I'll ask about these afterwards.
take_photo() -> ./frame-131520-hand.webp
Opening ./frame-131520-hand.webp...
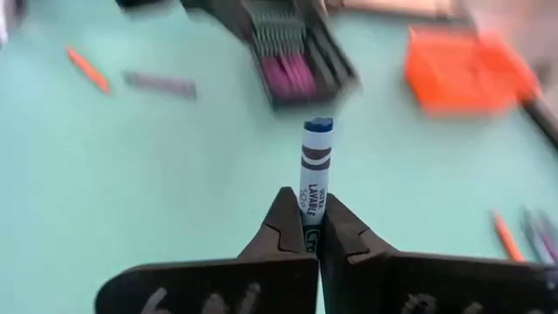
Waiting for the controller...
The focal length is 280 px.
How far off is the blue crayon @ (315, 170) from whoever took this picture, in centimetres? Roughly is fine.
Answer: Approximately 8 centimeters
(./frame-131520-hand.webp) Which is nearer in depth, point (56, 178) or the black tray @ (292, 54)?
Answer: Point (56, 178)
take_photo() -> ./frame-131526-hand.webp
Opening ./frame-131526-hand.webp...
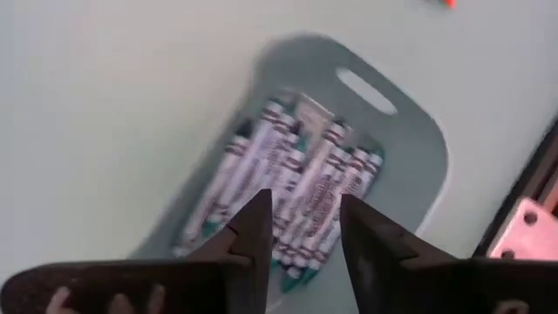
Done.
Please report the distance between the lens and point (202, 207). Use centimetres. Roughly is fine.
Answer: Approximately 15 centimeters
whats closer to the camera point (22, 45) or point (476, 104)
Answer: Point (22, 45)
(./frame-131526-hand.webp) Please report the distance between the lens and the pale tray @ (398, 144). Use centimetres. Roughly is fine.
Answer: Approximately 17 centimeters
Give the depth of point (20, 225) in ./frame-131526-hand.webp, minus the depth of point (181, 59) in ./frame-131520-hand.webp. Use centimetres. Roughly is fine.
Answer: -24 centimeters
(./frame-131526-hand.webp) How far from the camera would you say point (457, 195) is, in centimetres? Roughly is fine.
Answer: Approximately 18 centimeters
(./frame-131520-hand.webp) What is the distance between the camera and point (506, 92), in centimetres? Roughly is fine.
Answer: Approximately 37 centimeters
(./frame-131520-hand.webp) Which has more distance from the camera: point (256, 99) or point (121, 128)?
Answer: Point (256, 99)
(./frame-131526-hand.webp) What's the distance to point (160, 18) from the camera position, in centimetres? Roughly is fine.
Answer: Approximately 15 centimeters
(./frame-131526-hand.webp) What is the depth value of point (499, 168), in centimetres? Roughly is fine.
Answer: Approximately 18 centimeters
